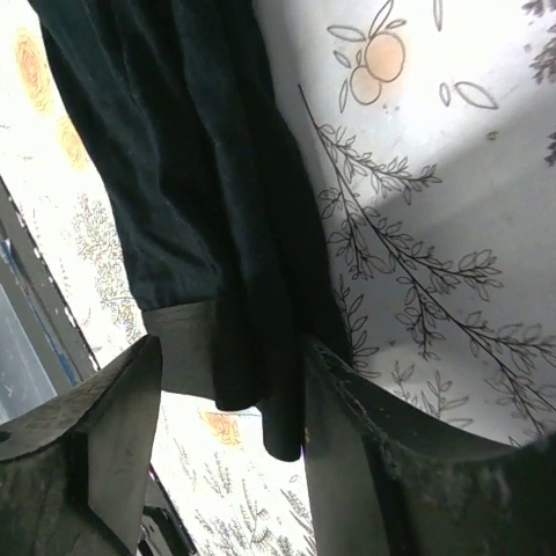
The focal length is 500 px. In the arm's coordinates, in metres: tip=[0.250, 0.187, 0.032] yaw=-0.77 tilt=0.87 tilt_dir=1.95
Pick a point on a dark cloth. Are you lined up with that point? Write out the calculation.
Dark cloth: pixel (158, 63)
Where the gripper would land if lowered straight down: (226, 345)
Gap right in the picture ≈ -0.029 m
Gap up in the picture ≈ 0.075 m
Picture right, in the arm's axes = (cos(yaw), sin(yaw)) = (cos(-0.77), sin(-0.77)) = (0.718, -0.696)
Picture up, in the arm's axes = (-sin(yaw), cos(yaw)) = (0.696, 0.718)
Move = gap right × picture right + gap up × picture up = -0.029 × (0.718, -0.696) + 0.075 × (0.696, 0.718) = (0.031, 0.074) m
Goal = tip + move = (0.250, 0.187) + (0.031, 0.074) = (0.281, 0.261) m
Length of the move = √(0.031² + 0.074²) = 0.080 m
Lined up (within 0.02 m)? 0.080 ≥ 0.02, so no
